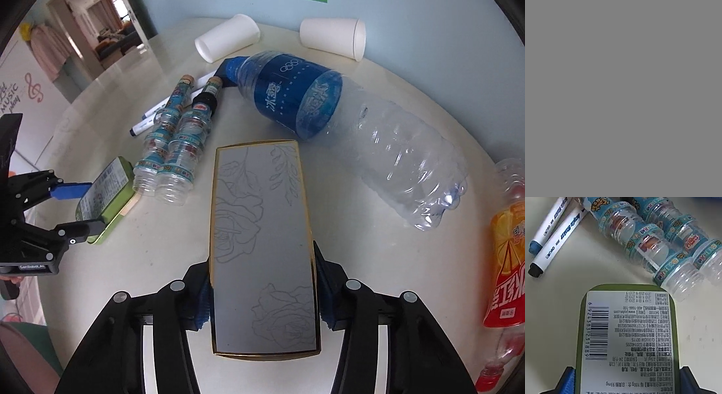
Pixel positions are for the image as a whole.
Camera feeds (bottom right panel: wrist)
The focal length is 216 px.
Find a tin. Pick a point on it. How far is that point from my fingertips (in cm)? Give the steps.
Where the fingertips would meet: at (627, 379), depth ≈ 13.1 cm
Tin: at (626, 355), depth ≈ 11.1 cm
Forward = object depth − fingertip depth = 11.1 − 13.1 = -2.0 cm
Right of the fingertips ≈ 0.0 cm
Down from the fingertips ≈ -1.8 cm
Total distance = √(forward² + right² + down²) = √((-2.0)² + 0.0² + (-1.8)²) = 2.7 cm
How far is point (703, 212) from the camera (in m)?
0.19
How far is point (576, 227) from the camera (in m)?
0.18
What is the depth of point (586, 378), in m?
0.11
